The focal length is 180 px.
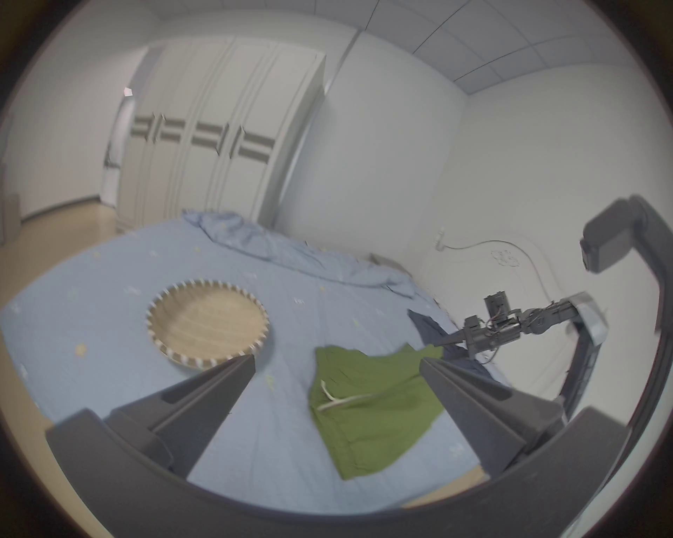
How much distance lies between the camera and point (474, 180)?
4.154ft

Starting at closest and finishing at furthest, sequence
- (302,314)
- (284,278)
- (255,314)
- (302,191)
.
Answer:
(255,314), (302,314), (284,278), (302,191)

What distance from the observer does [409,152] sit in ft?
5.573

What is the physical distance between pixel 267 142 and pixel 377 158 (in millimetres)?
1125

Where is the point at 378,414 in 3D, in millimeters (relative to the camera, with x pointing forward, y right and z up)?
(325, 89, -320)

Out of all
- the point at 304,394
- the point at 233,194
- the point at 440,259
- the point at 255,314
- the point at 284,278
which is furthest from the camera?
the point at 440,259

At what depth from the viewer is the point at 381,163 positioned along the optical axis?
1.727 m

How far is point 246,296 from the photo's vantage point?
476 mm

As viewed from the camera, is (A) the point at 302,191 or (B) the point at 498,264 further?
(A) the point at 302,191

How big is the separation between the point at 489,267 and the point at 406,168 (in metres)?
1.369

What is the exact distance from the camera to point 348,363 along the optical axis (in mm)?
448

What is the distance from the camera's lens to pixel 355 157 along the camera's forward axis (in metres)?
1.676

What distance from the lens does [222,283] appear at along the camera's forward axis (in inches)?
18.07

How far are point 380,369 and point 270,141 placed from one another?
4.837 ft

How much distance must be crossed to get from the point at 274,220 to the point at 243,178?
0.653m

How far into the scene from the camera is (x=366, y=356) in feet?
1.575

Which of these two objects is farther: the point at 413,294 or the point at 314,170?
the point at 314,170

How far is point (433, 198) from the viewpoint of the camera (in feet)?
5.956

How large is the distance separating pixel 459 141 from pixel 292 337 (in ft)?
8.007

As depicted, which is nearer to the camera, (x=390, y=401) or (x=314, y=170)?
(x=390, y=401)

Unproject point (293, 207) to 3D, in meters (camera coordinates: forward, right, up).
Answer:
(1.787, -0.451, 0.633)

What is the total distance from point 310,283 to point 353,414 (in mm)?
598

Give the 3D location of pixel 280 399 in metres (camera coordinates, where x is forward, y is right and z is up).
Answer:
(0.315, -0.118, -0.271)
